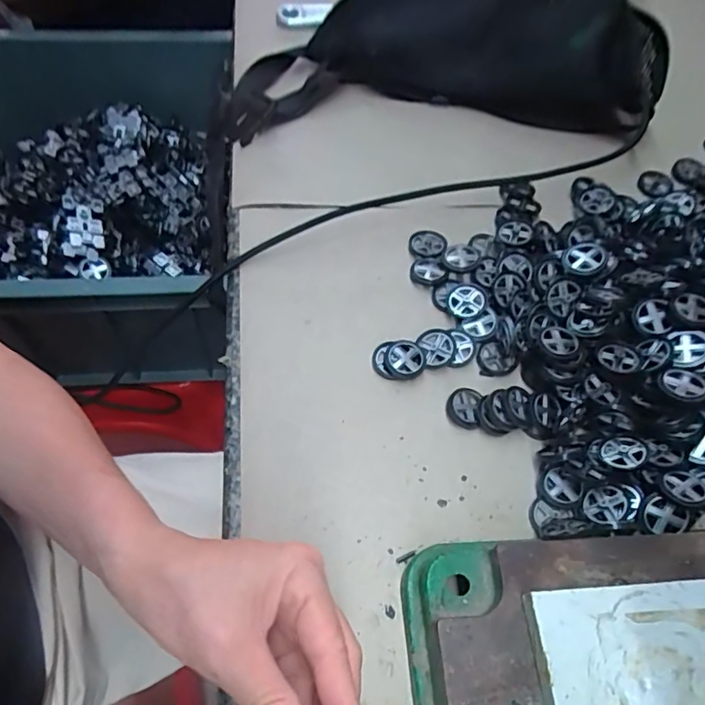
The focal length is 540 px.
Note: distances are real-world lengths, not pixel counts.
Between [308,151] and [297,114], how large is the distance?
0.118 ft

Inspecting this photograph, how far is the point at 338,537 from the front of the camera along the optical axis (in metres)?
0.302

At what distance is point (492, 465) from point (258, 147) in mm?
315

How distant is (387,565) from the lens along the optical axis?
295mm

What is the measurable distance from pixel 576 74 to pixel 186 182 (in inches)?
14.00

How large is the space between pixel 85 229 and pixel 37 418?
0.254 m

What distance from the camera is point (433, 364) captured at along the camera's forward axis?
37.0 cm

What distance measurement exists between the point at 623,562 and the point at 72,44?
754 millimetres

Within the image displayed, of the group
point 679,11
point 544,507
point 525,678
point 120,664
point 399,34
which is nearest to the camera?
point 525,678

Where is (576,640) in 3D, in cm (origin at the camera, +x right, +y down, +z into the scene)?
(10.2, 13.3, 23.3)

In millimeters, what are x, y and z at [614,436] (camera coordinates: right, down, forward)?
(160, 55, 336)

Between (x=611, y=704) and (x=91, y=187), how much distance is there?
1.795 feet

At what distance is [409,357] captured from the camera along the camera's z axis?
36.7 cm

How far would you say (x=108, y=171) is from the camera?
53.4 centimetres

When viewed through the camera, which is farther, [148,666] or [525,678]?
[148,666]

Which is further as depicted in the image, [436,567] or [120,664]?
[120,664]

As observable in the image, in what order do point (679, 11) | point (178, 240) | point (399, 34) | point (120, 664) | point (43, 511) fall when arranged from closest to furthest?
point (43, 511) < point (120, 664) < point (399, 34) < point (178, 240) < point (679, 11)

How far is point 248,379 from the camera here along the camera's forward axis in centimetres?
35.4

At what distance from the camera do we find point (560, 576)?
260 mm

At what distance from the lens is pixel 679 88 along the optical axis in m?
0.609

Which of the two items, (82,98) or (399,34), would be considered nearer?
(399,34)

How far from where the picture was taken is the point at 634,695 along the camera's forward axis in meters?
0.222

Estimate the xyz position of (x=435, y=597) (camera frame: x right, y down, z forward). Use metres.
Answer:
(0.042, 0.127, 0.262)
